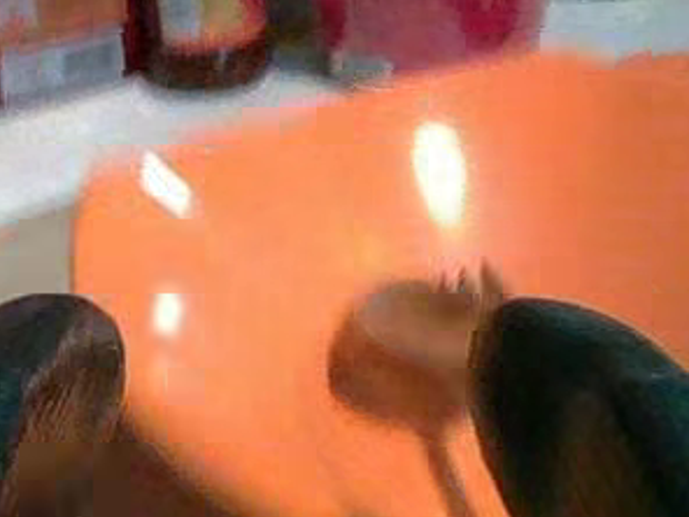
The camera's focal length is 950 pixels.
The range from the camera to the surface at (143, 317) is 18.9 cm.
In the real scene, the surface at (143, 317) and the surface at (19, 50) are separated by 29.4 cm, point to point.
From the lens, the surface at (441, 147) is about 27.8 cm away.
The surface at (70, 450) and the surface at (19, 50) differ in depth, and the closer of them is the surface at (70, 450).
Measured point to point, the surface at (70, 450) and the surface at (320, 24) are 39.5 cm apart.
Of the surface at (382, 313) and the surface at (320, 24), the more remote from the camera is the surface at (320, 24).
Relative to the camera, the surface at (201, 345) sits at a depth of 19.3 cm.
